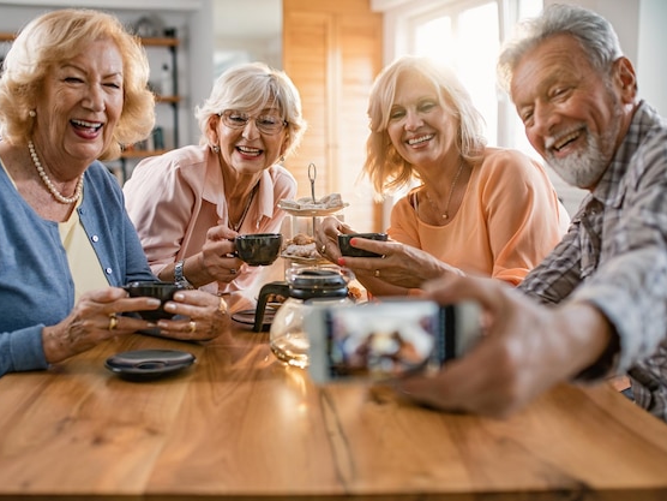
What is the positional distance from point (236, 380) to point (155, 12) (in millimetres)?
6146

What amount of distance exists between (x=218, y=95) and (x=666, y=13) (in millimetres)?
1992

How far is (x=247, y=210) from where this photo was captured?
2.73 metres

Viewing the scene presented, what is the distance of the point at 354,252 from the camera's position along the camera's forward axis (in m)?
1.70

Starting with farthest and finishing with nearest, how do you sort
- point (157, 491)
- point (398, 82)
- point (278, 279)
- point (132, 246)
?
point (278, 279) → point (398, 82) → point (132, 246) → point (157, 491)

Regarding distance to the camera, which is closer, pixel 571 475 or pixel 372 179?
pixel 571 475

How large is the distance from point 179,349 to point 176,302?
0.54ft

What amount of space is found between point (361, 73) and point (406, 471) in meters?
5.70

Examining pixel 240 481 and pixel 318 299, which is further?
pixel 318 299

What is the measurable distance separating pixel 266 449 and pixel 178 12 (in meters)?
6.48

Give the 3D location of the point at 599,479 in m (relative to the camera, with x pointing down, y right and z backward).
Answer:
(0.26, 0.31, -0.83)

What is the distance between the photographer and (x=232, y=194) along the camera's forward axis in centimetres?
269

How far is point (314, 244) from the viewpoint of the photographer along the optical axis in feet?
7.03

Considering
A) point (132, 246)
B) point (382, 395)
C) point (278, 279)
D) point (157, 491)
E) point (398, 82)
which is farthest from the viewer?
point (278, 279)

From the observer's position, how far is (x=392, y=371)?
0.75 meters

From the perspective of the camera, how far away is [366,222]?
6.36m

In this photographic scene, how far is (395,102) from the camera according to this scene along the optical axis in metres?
2.38

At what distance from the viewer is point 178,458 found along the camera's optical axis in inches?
35.3

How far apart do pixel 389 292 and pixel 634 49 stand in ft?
6.15

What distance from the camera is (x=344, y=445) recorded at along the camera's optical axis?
0.94 meters

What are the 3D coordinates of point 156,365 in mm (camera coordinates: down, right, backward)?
(204, -314, -1271)

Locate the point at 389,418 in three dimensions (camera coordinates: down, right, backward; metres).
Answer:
(0.24, 0.08, -1.04)

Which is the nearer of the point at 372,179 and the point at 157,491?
the point at 157,491
